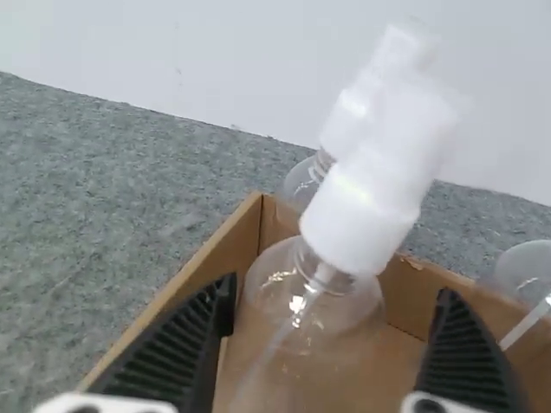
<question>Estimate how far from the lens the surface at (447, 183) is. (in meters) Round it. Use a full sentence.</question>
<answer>In camera coordinates, the surface at (447, 183) has a depth of 0.41 meters.</answer>
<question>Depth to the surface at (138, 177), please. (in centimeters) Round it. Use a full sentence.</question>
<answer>From the lens, the surface at (138, 177) is about 36 centimeters away.</answer>
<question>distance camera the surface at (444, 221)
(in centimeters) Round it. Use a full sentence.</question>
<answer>From where the picture was taken, the surface at (444, 221) is about 37 centimeters away.</answer>
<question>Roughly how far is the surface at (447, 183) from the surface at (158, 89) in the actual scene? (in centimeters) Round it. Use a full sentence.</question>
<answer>The Euclidean distance from the surface at (447, 183) to the surface at (158, 89) measures 32 centimeters.</answer>
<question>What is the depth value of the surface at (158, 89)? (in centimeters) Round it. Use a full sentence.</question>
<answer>The estimated depth of the surface at (158, 89) from the camera is 41 centimeters.</answer>
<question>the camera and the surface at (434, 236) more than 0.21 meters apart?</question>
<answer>Yes.</answer>
